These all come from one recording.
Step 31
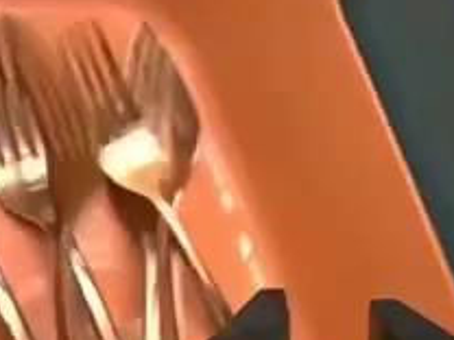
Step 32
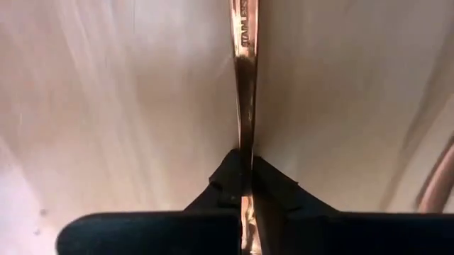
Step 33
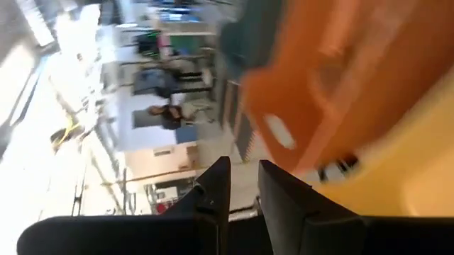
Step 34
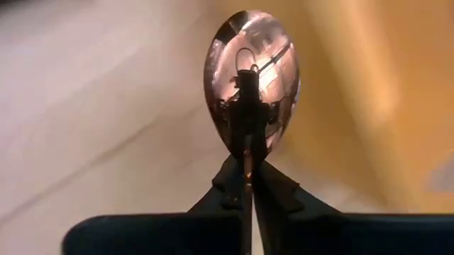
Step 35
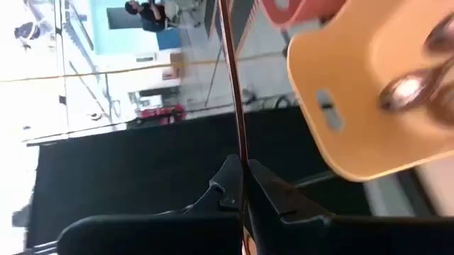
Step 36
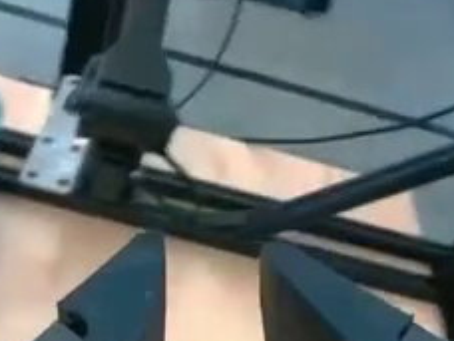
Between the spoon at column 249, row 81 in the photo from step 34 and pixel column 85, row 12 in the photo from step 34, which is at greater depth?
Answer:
pixel column 85, row 12 in the photo from step 34
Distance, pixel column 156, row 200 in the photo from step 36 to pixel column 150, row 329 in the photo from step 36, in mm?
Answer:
574
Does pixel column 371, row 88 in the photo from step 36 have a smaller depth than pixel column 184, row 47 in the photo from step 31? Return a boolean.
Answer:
False
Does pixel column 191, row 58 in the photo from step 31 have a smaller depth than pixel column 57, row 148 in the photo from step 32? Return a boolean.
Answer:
False
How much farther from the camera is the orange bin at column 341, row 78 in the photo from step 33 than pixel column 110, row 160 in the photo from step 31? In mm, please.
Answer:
59
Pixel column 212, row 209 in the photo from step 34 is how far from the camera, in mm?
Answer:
60
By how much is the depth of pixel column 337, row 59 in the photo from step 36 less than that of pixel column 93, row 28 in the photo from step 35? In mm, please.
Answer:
822
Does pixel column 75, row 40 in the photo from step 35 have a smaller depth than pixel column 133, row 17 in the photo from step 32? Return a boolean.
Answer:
False
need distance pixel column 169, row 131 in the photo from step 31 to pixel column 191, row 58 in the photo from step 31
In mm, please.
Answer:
42
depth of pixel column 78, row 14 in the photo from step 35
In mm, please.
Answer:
3406
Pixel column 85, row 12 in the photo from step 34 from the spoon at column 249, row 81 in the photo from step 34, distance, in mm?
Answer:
133
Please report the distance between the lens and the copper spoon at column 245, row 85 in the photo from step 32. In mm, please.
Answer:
90
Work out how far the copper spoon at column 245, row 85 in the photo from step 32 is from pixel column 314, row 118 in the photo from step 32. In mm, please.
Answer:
33
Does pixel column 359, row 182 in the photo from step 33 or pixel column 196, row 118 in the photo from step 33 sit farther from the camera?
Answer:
pixel column 196, row 118 in the photo from step 33
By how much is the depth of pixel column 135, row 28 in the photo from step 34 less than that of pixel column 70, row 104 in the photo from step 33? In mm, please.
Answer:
3445
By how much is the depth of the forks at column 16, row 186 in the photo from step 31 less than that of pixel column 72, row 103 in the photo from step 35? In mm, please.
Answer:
3090
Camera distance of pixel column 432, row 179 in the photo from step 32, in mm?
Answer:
109
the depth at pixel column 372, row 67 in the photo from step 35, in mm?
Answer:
304
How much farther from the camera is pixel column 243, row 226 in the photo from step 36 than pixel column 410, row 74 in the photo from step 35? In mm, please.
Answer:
390
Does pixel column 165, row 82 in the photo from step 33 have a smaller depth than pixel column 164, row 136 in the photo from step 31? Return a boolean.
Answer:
False
